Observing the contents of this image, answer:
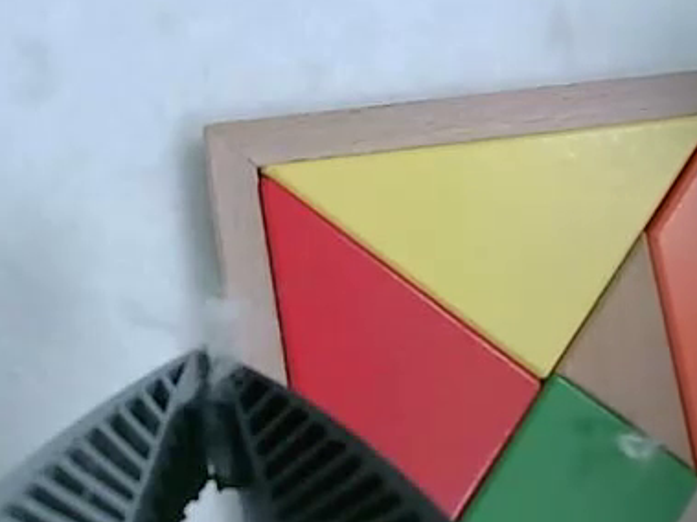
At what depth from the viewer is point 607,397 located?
0.538 feet

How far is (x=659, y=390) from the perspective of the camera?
0.17m

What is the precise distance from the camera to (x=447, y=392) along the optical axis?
0.519 feet

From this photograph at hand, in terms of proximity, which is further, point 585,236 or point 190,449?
point 585,236

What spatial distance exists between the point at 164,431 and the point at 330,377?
0.170ft

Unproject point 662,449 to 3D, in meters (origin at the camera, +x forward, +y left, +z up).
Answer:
(0.165, -0.058, -0.035)

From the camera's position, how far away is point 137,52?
165 millimetres

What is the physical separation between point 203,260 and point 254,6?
55 millimetres

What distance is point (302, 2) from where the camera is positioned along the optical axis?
174mm

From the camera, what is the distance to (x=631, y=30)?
188 millimetres

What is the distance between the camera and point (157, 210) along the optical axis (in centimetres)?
16.2

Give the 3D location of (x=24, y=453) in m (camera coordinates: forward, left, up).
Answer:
(0.152, 0.060, -0.036)

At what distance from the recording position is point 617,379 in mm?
165

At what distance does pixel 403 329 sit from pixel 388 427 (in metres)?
0.02

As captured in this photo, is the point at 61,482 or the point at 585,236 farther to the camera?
the point at 585,236

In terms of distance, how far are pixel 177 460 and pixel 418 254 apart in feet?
0.23
